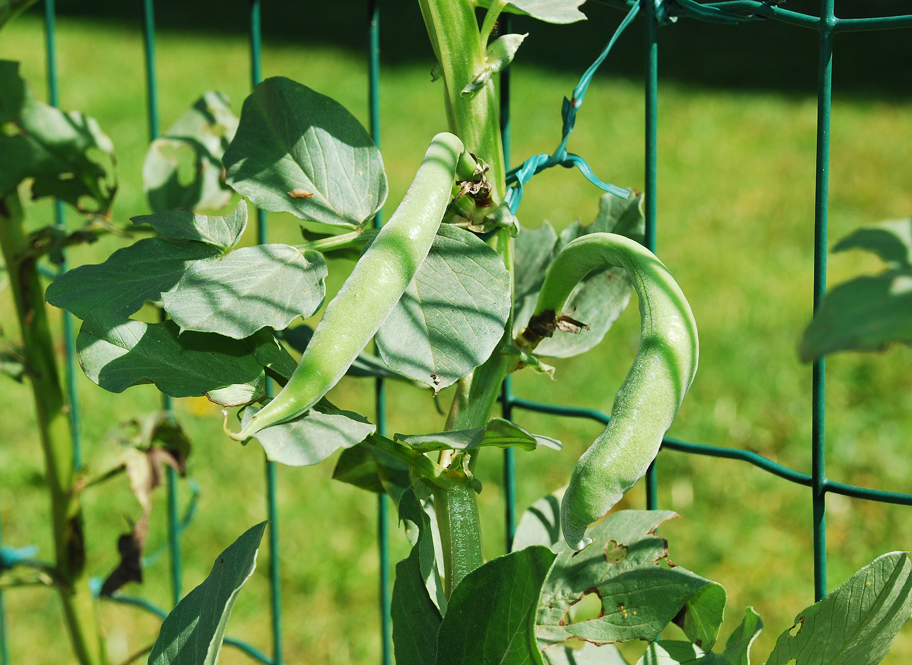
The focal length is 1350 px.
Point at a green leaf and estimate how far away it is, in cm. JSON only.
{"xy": [618, 583], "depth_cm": 51.1}
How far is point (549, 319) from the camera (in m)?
0.50
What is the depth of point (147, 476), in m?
0.71
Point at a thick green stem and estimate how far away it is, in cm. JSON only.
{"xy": [458, 532], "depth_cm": 49.7}
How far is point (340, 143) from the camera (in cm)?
50.5
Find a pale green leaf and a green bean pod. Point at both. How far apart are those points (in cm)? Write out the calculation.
Pale green leaf: at (167, 358), depth ≈ 47.8 cm
Green bean pod: at (639, 384), depth ≈ 42.6 cm
Difference across the image ≈ 16.0 cm
Depth difference = 47.8 − 42.6 = 5.2 cm
Total distance = √(difference across the image² + depth difference²) = √(16.0² + 5.2²) = 16.8 cm
